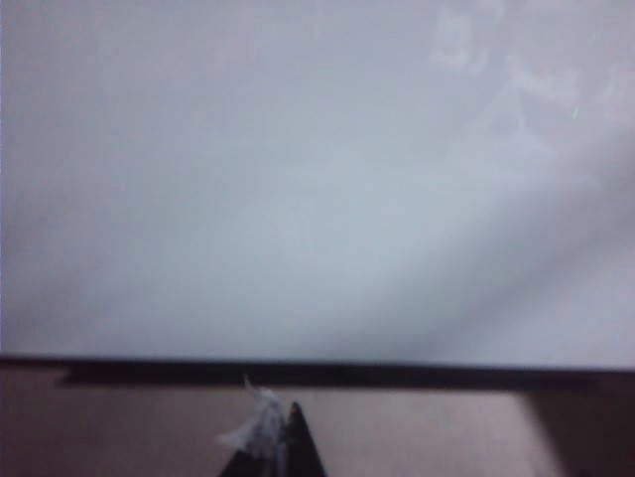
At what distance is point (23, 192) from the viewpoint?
1.357 ft

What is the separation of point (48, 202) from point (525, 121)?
43.3cm

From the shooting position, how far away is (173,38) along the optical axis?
356 mm

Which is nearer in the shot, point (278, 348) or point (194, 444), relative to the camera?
point (278, 348)

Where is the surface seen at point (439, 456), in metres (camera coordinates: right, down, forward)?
(0.302, 0.578, 1.208)

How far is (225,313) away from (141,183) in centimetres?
15.9

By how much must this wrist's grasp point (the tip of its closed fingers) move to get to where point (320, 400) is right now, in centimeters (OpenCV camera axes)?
(-0.6, 44.7, 126.4)

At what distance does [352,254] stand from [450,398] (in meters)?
1.12

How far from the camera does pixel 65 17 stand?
1.144ft

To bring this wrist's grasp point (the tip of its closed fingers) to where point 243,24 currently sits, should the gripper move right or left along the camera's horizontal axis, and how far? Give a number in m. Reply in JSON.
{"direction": "left", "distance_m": 0.055}

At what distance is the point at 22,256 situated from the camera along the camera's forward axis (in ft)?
1.46

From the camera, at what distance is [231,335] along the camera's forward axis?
0.49 m

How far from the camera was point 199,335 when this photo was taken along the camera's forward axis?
49.1 centimetres

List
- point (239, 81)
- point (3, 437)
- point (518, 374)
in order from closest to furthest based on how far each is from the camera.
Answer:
point (239, 81) < point (518, 374) < point (3, 437)

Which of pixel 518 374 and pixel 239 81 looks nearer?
pixel 239 81

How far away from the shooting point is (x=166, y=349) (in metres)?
0.50

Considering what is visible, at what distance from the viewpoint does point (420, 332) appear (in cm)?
49.2

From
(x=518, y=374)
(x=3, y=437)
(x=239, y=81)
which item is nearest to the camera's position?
(x=239, y=81)

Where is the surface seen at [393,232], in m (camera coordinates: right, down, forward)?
(0.065, -0.007, 0.436)

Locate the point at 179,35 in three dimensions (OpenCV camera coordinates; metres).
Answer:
(-0.115, -0.160, 0.355)

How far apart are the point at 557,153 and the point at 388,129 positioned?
0.502 feet

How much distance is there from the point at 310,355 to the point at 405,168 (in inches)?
9.26

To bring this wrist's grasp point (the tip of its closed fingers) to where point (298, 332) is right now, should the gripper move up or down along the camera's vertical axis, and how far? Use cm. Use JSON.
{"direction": "down", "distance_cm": 6.3}

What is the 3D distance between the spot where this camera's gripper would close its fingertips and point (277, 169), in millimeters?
328

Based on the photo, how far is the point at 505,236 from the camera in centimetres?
44.0

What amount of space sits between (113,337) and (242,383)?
0.15 metres
